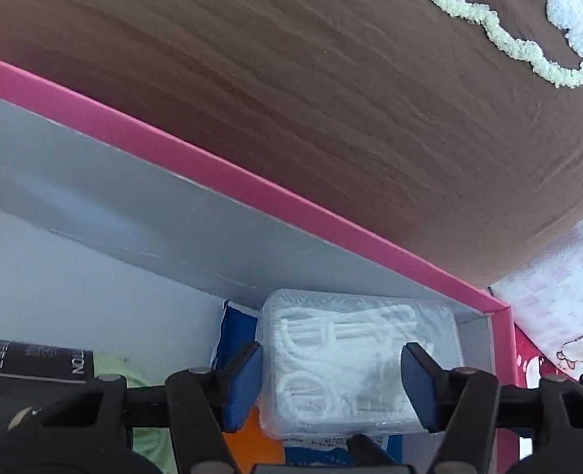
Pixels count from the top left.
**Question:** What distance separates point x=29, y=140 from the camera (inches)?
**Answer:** Close to 5.0 in.

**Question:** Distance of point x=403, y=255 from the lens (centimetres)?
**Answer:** 16.5 cm, roughly.

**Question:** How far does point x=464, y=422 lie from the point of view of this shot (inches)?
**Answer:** 2.8 in or so.

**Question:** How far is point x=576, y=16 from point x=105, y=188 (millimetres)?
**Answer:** Approximately 226 mm.

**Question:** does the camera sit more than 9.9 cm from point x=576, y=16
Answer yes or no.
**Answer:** Yes.

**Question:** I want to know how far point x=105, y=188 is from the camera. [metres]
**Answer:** Roughly 0.150 m.

